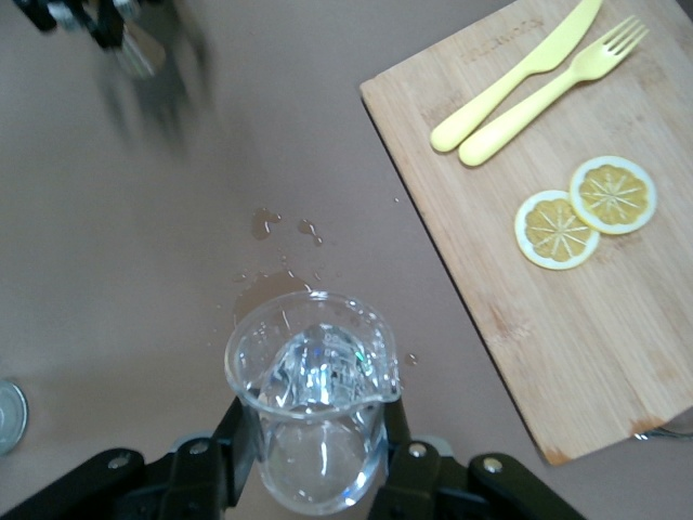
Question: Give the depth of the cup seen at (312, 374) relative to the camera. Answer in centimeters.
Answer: 15.5 centimeters

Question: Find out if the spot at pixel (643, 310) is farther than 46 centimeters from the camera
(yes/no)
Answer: no

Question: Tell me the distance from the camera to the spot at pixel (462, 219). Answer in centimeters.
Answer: 32.1 centimeters

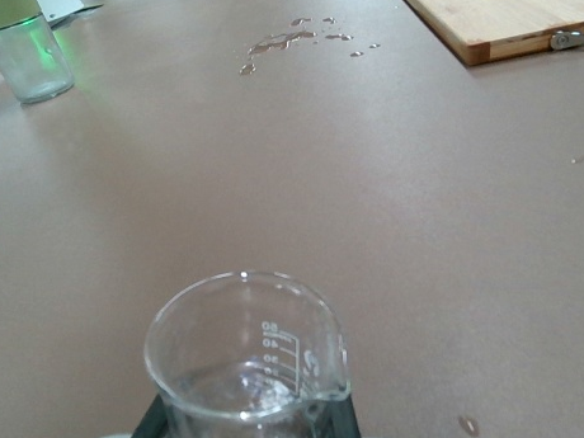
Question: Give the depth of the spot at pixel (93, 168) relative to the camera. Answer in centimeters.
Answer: 37.8 centimeters

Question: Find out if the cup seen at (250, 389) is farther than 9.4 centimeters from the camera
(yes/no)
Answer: yes

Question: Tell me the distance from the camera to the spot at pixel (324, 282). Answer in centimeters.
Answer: 21.8 centimeters

